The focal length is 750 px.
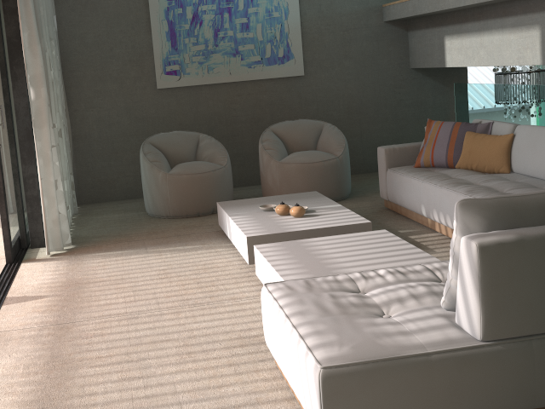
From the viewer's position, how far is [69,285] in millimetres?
5221

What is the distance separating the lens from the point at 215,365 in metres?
3.69

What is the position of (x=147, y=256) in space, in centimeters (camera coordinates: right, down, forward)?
(-98, 41, 590)

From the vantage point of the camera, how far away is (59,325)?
4402 mm

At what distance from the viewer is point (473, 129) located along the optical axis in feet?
21.2

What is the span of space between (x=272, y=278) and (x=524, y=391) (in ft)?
6.17

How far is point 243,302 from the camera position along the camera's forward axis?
4.60 metres

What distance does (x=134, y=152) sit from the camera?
27.9 ft

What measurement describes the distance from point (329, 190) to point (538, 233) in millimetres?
4674

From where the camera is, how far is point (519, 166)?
19.6ft

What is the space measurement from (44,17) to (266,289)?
4526 mm

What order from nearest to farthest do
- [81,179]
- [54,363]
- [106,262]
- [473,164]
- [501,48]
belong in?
[54,363] → [106,262] → [473,164] → [501,48] → [81,179]

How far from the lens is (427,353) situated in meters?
2.74

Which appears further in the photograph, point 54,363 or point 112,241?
point 112,241

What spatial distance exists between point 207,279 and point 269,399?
76.3 inches

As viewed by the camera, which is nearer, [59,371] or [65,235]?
[59,371]

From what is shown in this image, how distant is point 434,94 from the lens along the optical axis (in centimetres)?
915

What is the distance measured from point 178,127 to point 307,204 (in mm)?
2857

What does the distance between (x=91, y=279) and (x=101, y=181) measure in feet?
10.8

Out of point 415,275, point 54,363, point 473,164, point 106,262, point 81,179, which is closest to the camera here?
point 415,275

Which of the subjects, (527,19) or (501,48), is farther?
(501,48)

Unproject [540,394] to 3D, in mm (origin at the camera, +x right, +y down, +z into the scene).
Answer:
(957, 679, 2843)

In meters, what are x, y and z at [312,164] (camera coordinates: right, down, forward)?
(0.38, -0.39, 7.34)
